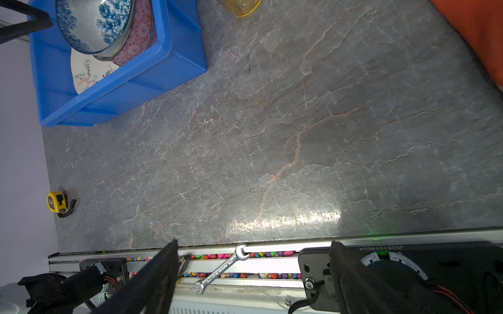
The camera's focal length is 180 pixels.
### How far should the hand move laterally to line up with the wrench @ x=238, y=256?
Left by 2.3 centimeters.

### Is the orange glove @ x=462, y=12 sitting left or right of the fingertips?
Right.

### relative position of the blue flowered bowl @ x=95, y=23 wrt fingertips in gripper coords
Left by 22.1 centimeters, up by 12.6 centimeters and forward by 24.0 centimeters.

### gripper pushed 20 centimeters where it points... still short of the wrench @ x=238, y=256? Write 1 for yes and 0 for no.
0

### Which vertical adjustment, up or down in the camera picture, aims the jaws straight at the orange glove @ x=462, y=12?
Up.

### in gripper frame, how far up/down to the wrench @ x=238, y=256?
Down by 18.1 centimeters.

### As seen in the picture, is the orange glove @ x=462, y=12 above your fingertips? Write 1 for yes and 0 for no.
1.

